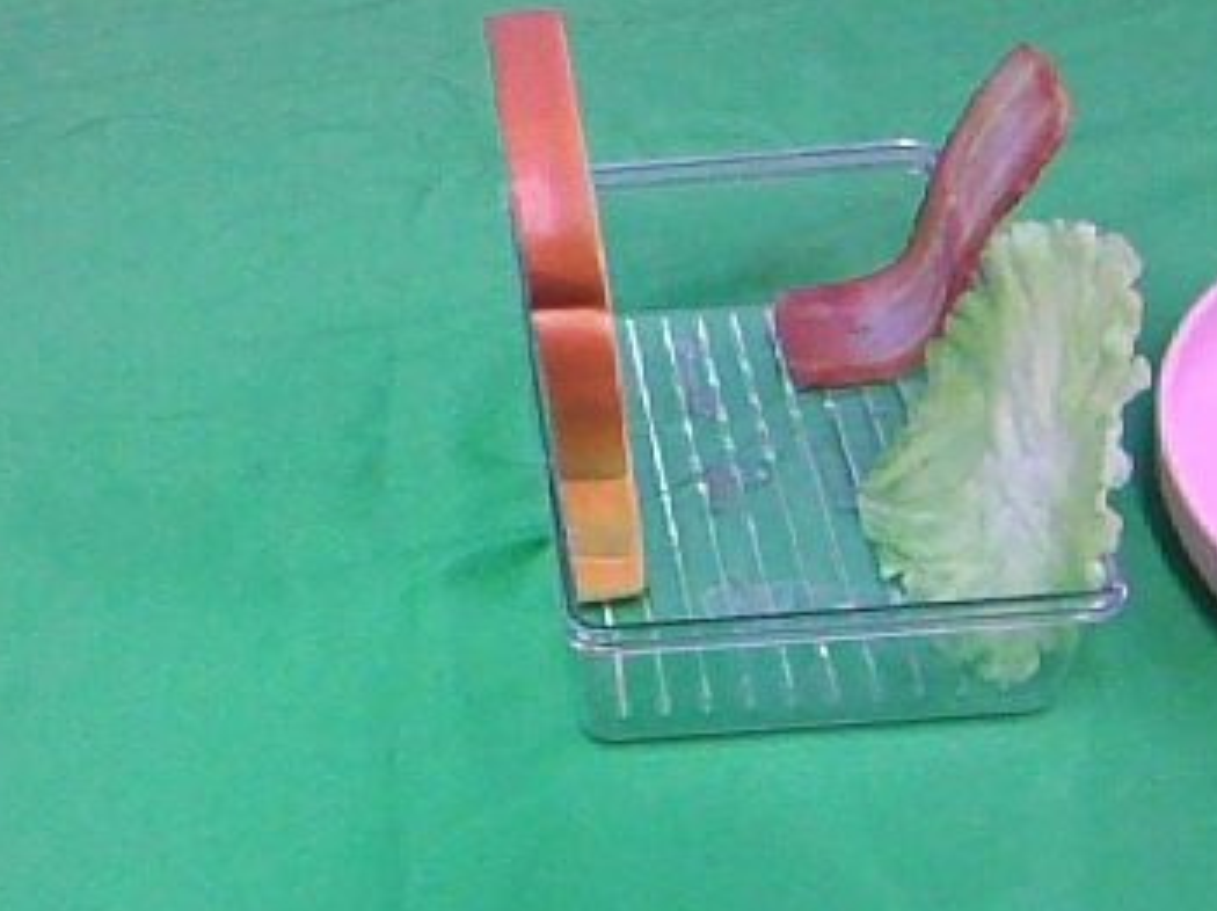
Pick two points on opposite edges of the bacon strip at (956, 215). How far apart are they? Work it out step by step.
True size ≈ 10.9 cm
Opposite edges: (803, 380), (1068, 95)
Size in the image = sqrt((1068 - 803)^2 + (380 - 95)^2) = 389 px
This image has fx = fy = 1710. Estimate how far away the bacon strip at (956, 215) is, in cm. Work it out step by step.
Depth = focal length * true size / size in the image = 1710 * 10.9 / 389 = 47.9 cm
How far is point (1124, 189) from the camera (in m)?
0.587
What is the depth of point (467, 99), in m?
0.641
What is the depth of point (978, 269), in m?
0.485
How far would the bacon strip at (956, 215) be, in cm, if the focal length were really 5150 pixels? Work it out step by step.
Depth = focal length * true size / size in the image = 5150 * 10.9 / 389 = 144.3 cm
